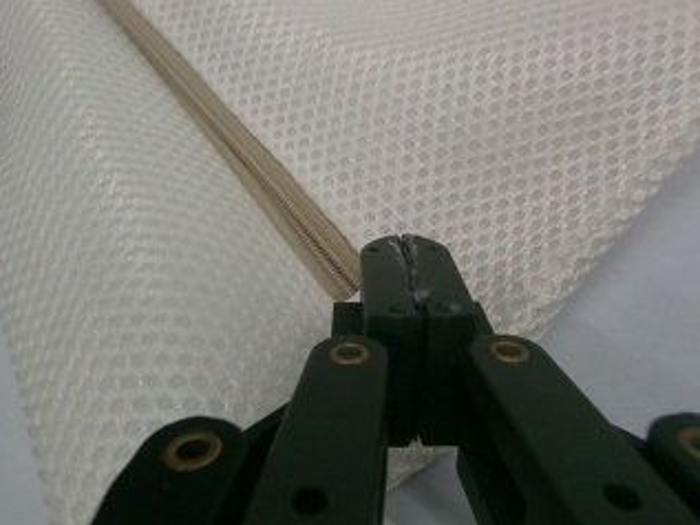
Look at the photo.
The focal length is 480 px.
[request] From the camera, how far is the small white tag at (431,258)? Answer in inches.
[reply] No small white tag in view, so I can't say.
